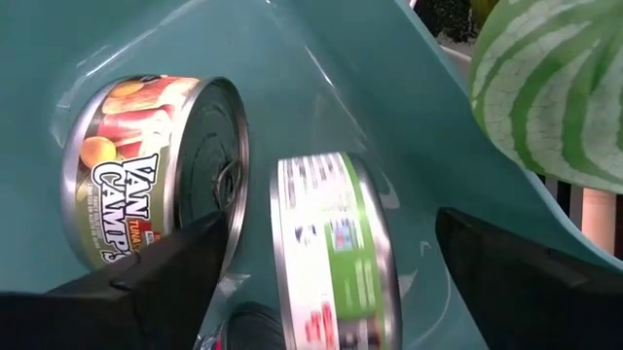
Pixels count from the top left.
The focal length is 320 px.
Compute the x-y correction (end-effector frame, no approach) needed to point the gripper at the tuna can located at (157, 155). 2.2 in to the left, 1.1 in up
